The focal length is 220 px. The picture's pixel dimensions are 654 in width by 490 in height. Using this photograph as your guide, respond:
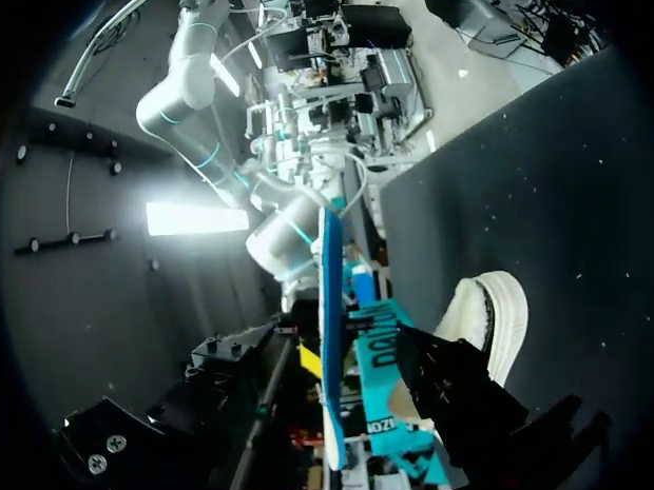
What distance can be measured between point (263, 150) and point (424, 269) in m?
1.301

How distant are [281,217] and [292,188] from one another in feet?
0.242

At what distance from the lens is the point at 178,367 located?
226.1 cm

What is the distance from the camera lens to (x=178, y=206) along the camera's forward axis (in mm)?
1897

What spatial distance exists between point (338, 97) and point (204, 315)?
3.515 meters

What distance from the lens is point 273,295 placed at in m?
6.631

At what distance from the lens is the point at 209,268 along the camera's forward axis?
382.6cm

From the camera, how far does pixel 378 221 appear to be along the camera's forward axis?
1303mm

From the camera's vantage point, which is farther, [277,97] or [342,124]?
[342,124]

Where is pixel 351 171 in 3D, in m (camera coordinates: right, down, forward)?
(0.156, -0.477, 1.377)

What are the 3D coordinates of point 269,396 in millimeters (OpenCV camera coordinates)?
(-1135, 2862, 3415)

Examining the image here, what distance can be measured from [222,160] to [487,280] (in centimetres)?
58.2

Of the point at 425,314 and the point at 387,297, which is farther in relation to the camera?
the point at 387,297

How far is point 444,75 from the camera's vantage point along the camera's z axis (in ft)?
3.382

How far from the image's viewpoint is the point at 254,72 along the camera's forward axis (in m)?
5.151

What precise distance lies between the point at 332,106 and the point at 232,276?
4.041 meters

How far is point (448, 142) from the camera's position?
0.230 meters

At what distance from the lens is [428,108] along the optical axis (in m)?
1.395

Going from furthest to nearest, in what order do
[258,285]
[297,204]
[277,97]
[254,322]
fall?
[258,285] → [254,322] → [277,97] → [297,204]

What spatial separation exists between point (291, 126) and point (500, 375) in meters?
1.906

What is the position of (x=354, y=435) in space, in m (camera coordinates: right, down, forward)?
(0.272, 2.087, 1.758)

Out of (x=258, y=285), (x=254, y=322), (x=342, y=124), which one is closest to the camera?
(x=342, y=124)
